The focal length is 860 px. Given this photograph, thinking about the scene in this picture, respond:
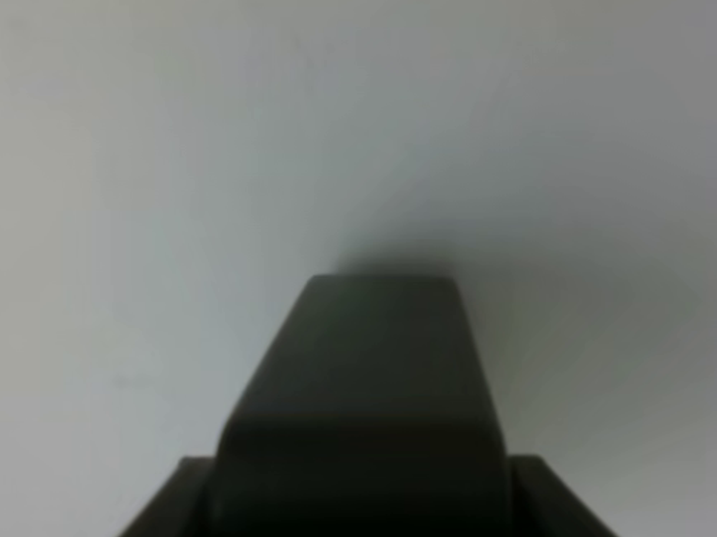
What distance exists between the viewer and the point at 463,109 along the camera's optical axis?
18.9 centimetres

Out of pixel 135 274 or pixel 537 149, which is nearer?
pixel 537 149

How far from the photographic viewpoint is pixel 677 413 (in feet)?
0.620

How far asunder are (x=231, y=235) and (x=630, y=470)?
104 millimetres

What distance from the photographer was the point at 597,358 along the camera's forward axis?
0.626 ft

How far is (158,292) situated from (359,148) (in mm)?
60

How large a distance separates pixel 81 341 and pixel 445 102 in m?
0.106

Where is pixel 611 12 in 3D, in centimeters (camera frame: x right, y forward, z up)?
(5.1, 18.0, 5.2)

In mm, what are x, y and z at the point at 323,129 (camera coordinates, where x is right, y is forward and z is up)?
(-8, 195, 31)

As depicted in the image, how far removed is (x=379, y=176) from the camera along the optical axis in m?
0.194

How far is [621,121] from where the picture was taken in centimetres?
18.3

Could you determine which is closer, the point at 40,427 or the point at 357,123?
the point at 357,123

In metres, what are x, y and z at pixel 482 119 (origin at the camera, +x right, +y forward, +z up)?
(0.027, 0.188, 0.032)

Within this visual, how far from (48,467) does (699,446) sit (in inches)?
6.17

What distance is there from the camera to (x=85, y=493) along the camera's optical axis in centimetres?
22.0

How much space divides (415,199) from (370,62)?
3.2 cm

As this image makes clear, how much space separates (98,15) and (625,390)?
0.480 feet

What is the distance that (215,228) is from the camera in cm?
20.3

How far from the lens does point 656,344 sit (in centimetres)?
18.8

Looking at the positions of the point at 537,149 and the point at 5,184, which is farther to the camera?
the point at 5,184

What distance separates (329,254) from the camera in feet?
0.653
